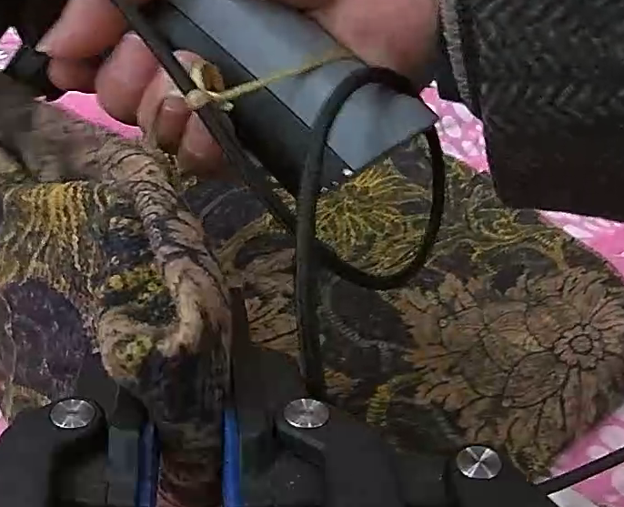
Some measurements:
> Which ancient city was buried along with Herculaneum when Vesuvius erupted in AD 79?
Pompeii
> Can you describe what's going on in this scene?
A black gripper is pinching a bunched-up piece of dark fabric with a floral pattern. Above it, a person's hand holds a grey and black object, with a black cord looping down in front. A pink and white patterned surface shows around the edges.
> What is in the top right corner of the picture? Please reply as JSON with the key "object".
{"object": "dark knitted-looking sleeve"}
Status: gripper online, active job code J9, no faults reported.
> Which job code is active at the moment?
The active job code is J9.
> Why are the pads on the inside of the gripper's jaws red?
They're blue, not red.
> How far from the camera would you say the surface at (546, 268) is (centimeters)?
33.3 cm, roughly.
